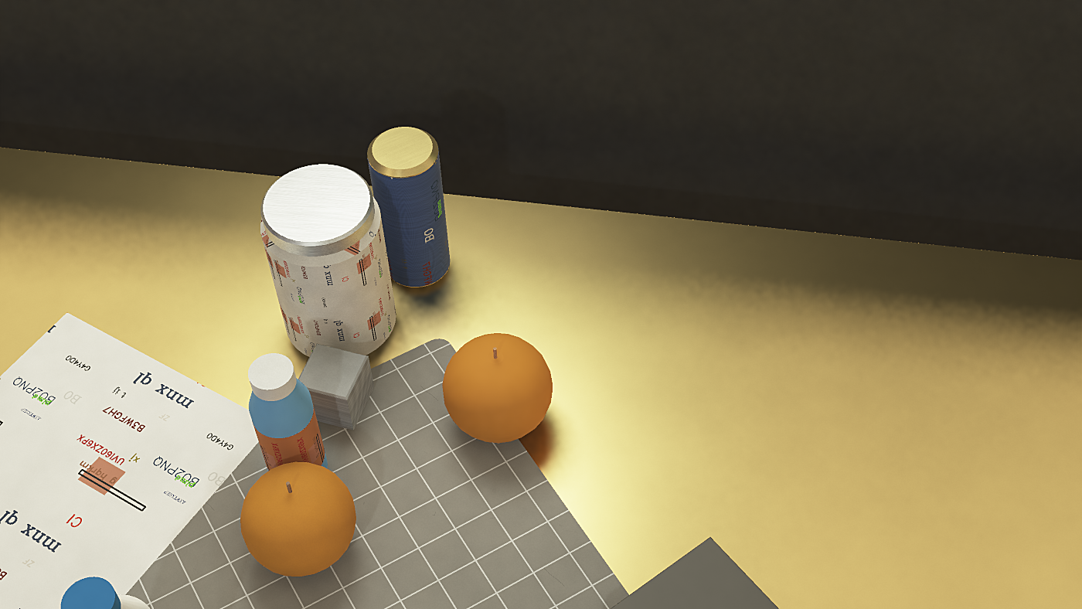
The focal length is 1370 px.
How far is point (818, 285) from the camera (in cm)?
109.7
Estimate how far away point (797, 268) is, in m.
1.11
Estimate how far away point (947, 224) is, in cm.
124.4
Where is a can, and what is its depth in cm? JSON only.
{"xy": [410, 205], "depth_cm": 102.4}
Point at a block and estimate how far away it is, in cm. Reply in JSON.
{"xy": [338, 385], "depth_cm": 99.2}
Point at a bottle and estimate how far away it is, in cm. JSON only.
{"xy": [284, 413], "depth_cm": 91.5}
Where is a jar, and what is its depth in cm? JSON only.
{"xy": [328, 260], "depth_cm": 96.3}
